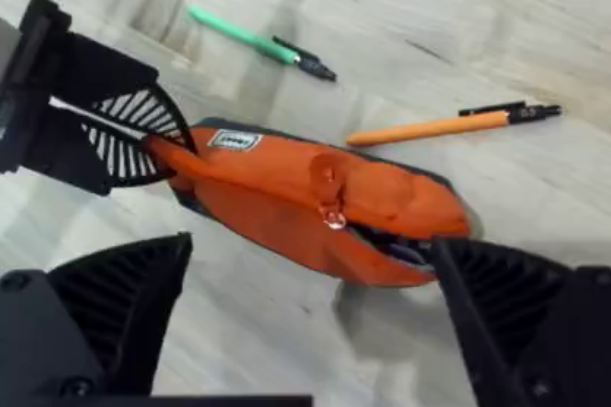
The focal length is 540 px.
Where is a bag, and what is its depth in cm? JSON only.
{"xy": [347, 211], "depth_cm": 30.5}
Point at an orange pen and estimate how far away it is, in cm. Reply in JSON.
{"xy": [499, 116], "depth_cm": 36.2}
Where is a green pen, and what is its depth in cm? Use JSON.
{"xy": [275, 49], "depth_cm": 42.2}
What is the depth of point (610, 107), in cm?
34.9
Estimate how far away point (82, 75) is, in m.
0.322
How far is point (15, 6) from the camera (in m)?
0.525
